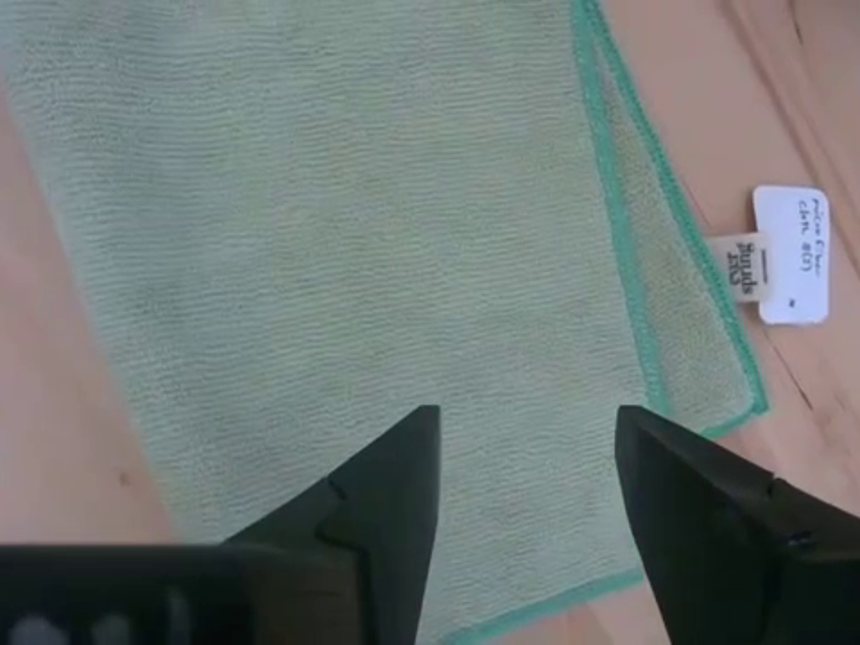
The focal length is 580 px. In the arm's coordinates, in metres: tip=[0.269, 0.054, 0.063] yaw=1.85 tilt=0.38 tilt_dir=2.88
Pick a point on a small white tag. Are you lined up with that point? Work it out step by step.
Small white tag: pixel (792, 257)
Going straight down, the gripper lands at: (461, 374)
Offset right in the picture ≈ 0.124 m
Offset up in the picture ≈ 0.040 m
Picture right, in the arm's axes = (cos(yaw), sin(yaw)) = (cos(1.85), sin(1.85)) = (-0.276, 0.961)
Picture up, in the arm's axes = (-sin(yaw), cos(yaw)) = (-0.961, -0.276)
Move = offset right × picture right + offset up × picture up = 0.124 × (-0.276, 0.961) + 0.040 × (-0.961, -0.276) = (-0.073, 0.108) m
Goal = tip + move = (0.269, 0.054) + (-0.073, 0.108) = (0.196, 0.162) m
Distance to move = √((-0.073)² + 0.108²) = 0.130 m
Lined up (within 0.02 m)? 0.130 ≥ 0.02, so no
